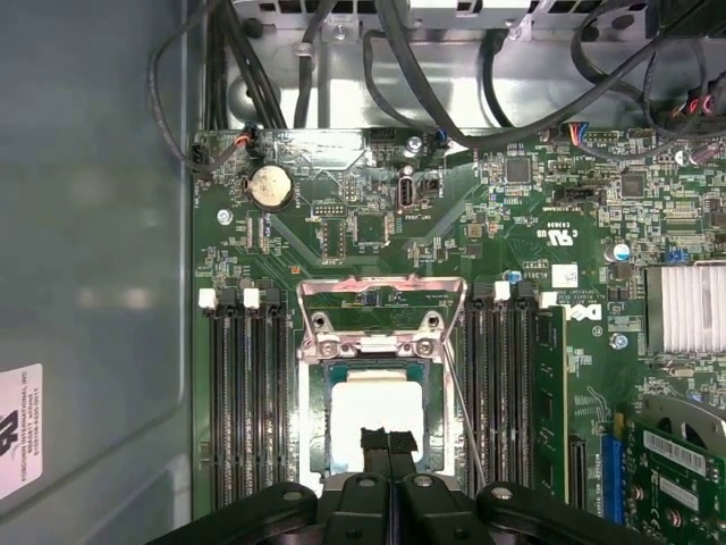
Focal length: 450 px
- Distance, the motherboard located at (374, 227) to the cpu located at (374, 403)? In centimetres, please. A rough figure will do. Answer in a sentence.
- Going straight from the motherboard located at (374, 227) to the cpu located at (374, 403) covers 9cm.
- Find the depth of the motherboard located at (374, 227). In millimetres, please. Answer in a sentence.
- The camera is separated from the motherboard located at (374, 227) by 225mm.
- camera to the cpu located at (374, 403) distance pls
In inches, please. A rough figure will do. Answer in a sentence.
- The cpu located at (374, 403) sits 8in from the camera.
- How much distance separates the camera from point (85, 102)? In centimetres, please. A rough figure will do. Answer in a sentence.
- The camera sees point (85, 102) at a depth of 14cm.
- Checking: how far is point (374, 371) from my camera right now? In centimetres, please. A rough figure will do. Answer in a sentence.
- Point (374, 371) has a depth from the camera of 22cm.
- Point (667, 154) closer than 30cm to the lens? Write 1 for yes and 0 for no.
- 1
